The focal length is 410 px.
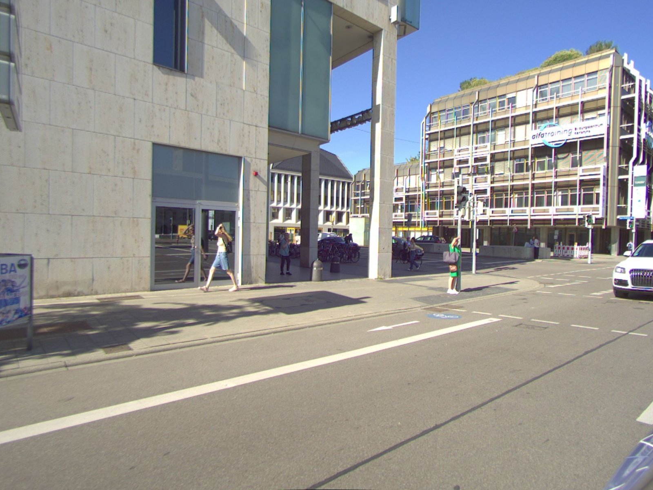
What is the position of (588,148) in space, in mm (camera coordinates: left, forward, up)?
(-28382, 43689, 10099)

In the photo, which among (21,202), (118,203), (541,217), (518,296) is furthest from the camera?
(541,217)

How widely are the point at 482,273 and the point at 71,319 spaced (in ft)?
53.7

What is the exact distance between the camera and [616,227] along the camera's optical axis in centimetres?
4411

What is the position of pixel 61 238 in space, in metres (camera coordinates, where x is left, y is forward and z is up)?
(5.73, 8.80, 0.13)

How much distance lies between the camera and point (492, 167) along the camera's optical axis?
181ft

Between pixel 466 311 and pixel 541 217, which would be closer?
pixel 466 311

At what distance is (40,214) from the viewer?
8.54 metres

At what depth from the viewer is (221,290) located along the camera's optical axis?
10256mm

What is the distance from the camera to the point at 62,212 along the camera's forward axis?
8.79m

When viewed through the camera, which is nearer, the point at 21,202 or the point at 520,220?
the point at 21,202

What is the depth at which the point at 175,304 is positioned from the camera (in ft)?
27.9

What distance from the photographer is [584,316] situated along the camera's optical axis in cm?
827

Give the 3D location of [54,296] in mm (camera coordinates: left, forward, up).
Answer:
(5822, 8713, -1059)

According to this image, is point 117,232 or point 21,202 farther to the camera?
point 117,232

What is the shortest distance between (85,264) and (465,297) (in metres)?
9.60

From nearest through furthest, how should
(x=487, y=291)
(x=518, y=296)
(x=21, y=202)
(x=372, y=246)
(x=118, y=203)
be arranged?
(x=21, y=202) → (x=118, y=203) → (x=518, y=296) → (x=487, y=291) → (x=372, y=246)

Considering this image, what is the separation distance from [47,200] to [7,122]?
63.1 inches

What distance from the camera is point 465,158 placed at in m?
54.7

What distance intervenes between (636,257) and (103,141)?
46.1ft

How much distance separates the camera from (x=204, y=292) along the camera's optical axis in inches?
389

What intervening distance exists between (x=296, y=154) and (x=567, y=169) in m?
41.9

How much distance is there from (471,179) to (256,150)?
152 ft
